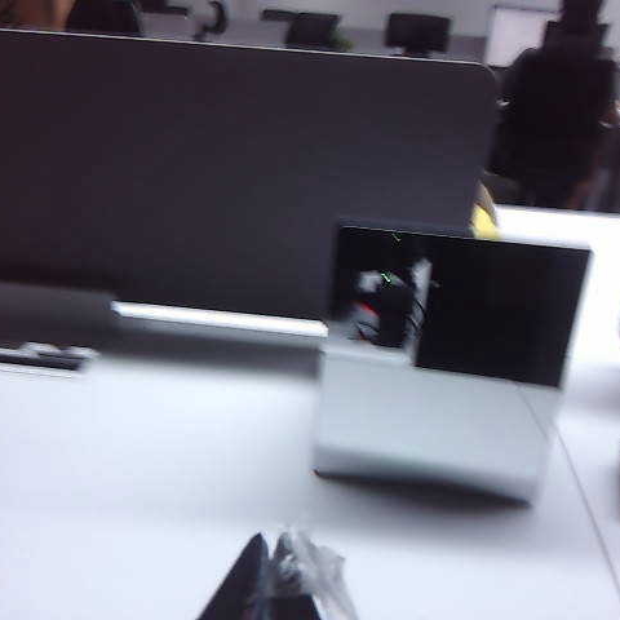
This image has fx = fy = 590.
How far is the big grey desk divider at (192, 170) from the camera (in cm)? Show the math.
Physical span ≈ 31.2 cm
Edge pixels: (183, 305), (202, 45)
Apparent span = √((202 - 183)² + (305 - 45)²) = 261 px
Depth = focal length × physical span / apparent span = 590 × 31.2 / 261 = 70.5 cm
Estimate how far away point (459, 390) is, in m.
0.49
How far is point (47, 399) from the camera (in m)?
0.61
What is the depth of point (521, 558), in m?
0.46
